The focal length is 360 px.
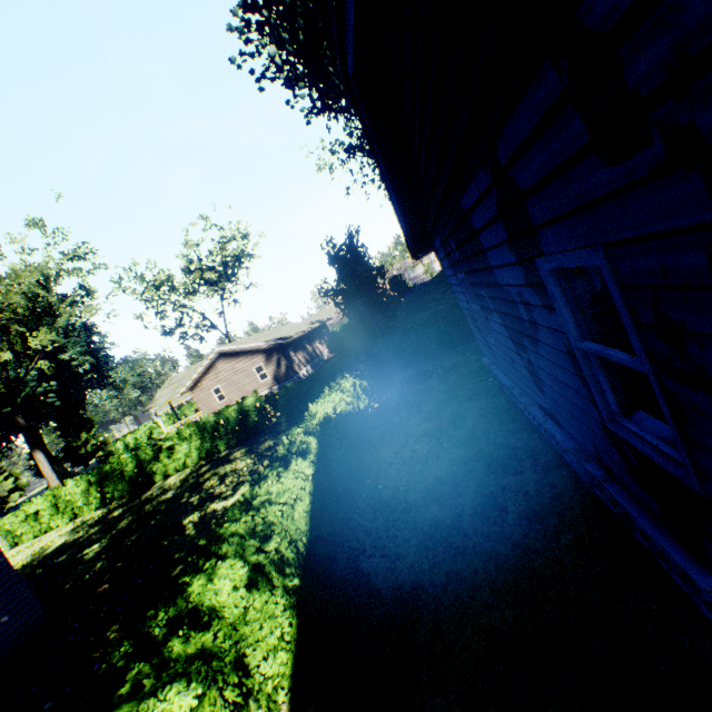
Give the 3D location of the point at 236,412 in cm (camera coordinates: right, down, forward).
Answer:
(-687, 323, 2044)

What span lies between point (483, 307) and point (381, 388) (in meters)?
10.8

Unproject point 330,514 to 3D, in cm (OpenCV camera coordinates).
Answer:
(-52, 330, 741)

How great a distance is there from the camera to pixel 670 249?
57.2 inches

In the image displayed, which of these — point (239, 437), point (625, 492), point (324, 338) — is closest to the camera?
point (625, 492)

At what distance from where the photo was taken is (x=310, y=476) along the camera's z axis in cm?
694

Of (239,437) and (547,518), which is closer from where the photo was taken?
(547,518)

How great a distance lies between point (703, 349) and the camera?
154 centimetres

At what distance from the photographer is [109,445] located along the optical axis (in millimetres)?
63250

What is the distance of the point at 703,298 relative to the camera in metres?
1.40

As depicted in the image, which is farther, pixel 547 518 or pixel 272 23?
pixel 272 23

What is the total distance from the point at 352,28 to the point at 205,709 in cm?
615

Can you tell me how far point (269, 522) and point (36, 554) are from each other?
23146mm

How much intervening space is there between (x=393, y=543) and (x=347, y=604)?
1238mm

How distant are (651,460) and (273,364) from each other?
106ft

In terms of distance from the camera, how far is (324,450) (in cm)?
809

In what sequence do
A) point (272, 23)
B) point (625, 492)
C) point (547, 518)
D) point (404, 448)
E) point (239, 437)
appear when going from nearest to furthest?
point (625, 492) → point (547, 518) → point (404, 448) → point (272, 23) → point (239, 437)

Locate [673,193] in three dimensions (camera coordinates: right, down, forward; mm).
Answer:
(1167, -599, 1308)

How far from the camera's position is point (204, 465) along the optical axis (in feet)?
66.4

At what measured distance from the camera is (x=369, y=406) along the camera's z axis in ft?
43.4

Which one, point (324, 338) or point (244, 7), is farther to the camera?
point (324, 338)

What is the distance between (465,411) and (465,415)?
297mm

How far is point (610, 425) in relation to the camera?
300 cm
